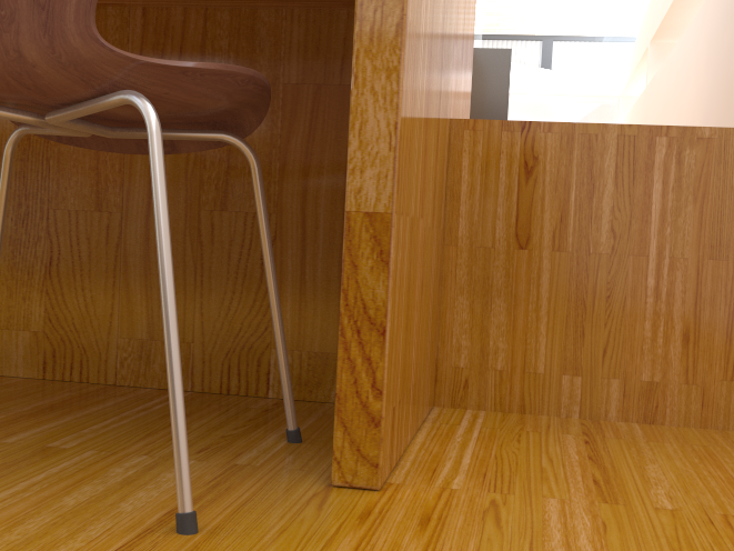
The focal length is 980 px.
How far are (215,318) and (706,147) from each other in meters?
0.73

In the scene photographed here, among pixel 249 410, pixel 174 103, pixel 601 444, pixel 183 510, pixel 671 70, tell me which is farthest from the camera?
pixel 671 70

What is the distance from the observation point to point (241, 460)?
1042mm

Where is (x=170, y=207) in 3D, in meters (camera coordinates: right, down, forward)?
(-0.29, -0.10, 1.44)

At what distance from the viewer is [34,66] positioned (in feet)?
2.79

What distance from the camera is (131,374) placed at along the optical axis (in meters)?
1.46

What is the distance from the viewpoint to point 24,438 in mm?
1095

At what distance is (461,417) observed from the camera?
4.45ft

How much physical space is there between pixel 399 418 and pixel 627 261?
492 mm

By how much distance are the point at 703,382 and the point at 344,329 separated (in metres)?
0.65

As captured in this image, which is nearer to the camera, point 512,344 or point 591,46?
point 512,344

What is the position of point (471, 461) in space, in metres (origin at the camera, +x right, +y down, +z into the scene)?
(0.12, 0.21, 1.09)

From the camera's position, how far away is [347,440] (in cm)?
95

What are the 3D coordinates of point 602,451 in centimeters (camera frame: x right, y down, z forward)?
(28, 21, 118)

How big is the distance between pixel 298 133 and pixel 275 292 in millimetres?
362

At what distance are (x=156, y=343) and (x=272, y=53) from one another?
0.46m

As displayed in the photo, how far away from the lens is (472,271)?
1.41 meters

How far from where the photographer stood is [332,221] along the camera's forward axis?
140cm

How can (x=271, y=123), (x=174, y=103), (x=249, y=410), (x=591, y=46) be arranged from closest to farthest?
(x=174, y=103) → (x=249, y=410) → (x=271, y=123) → (x=591, y=46)

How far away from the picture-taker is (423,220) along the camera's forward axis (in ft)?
3.81

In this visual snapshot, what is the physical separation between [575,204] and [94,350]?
2.42 feet

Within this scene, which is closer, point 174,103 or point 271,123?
point 174,103
